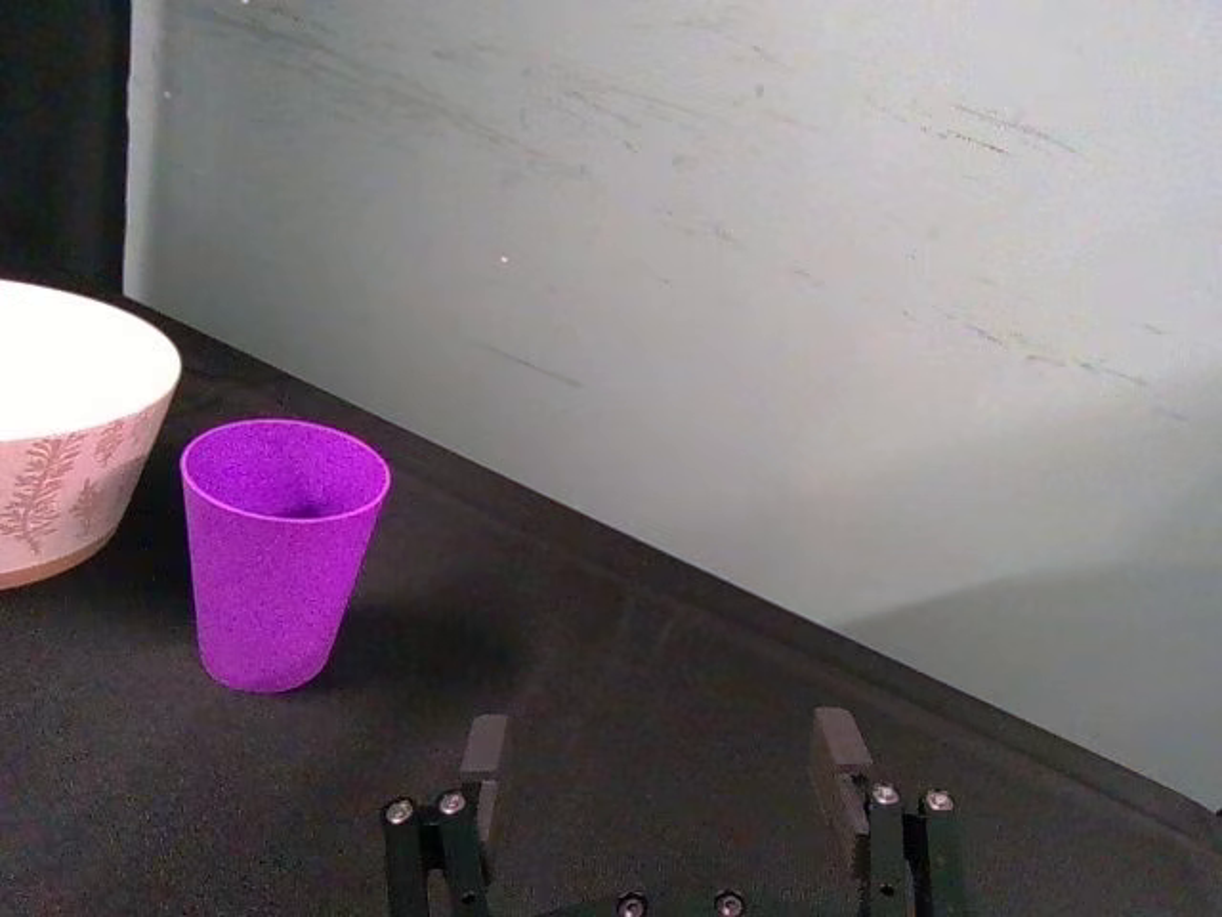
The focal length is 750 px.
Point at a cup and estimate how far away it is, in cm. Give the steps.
Pixel: (281, 495)
Edge pixels: (280, 419), (306, 681)
Size in pixels = √((306 - 280)² + (681 - 419)²) = 263 px
Physical size ≈ 9.7 cm
Depth = focal length × physical size / size in pixels = 750 × 9.7 / 263 = 27.7 cm
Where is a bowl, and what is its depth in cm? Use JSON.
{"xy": [90, 371], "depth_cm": 32.5}
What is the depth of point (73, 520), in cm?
27.1
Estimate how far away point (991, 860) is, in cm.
31.8
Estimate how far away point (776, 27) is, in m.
0.600
